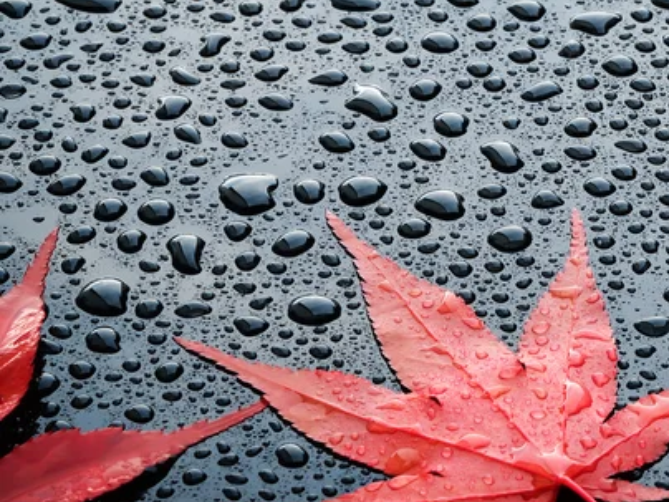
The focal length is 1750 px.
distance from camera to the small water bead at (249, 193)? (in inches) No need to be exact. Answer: The camera is 10 inches from the small water bead at (249, 193).
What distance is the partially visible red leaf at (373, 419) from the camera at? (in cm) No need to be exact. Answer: 21 centimetres.
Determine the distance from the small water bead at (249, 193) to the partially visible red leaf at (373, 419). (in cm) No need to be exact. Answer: approx 4 centimetres
